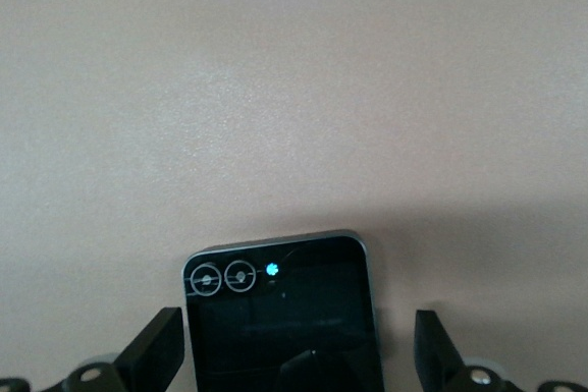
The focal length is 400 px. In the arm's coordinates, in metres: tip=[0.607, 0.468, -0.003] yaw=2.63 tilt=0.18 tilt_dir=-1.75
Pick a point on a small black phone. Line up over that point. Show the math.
Small black phone: at (286, 333)
Spot straight below the gripper: (302, 320)
Gap right in the image ≈ -0.006 m
Gap up in the image ≈ -0.003 m
Image right, in the arm's axes = (cos(yaw), sin(yaw)) = (cos(2.63), sin(2.63)) = (-0.872, 0.490)
Image up, in the arm's axes = (-sin(yaw), cos(yaw)) = (-0.490, -0.872)
Move = gap right × image right + gap up × image up = -0.006 × (-0.872, 0.490) + (-0.003) × (-0.490, -0.872) = (0.007, 0.000) m
New position = tip + move = (0.607, 0.468) + (0.007, 0.000) = (0.614, 0.468) m
Length of the move = √(0.007² + 0.000²) = 0.007 m
Already lined up (within 0.02 m)? 0.007 < 0.02, so yes
